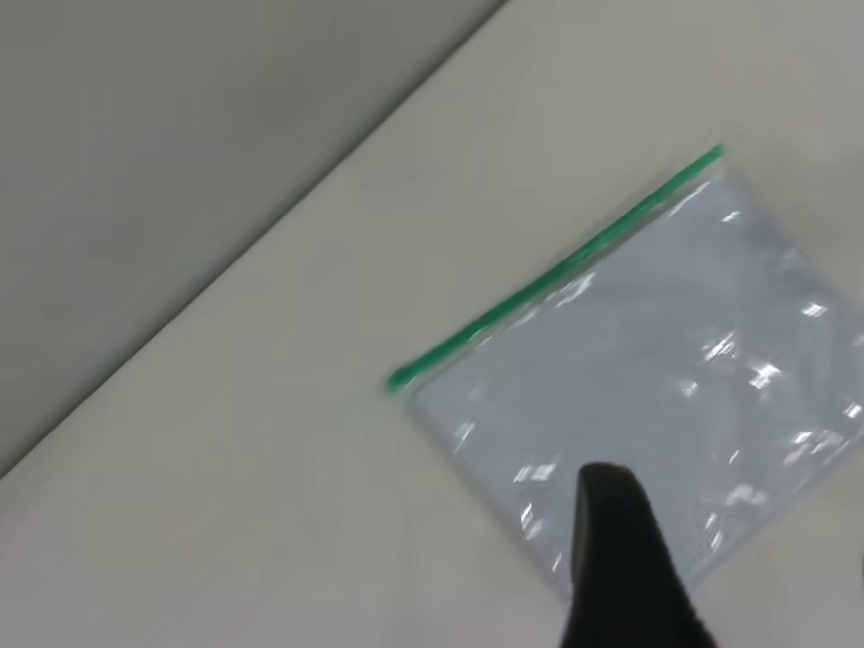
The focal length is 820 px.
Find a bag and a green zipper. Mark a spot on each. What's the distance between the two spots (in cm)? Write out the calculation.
Bag: at (648, 392), depth ≈ 60.2 cm
Green zipper: at (554, 276), depth ≈ 59.2 cm
Gap across the image ≈ 10.9 cm
Depth gap = 60.2 - 59.2 = 1.0 cm
Total distance = √(gap across the image² + depth gap²) = √(10.9² + 1.0²) = 10.9 cm
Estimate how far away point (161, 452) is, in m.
0.578
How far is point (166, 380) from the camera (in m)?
0.596
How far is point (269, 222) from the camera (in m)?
0.614
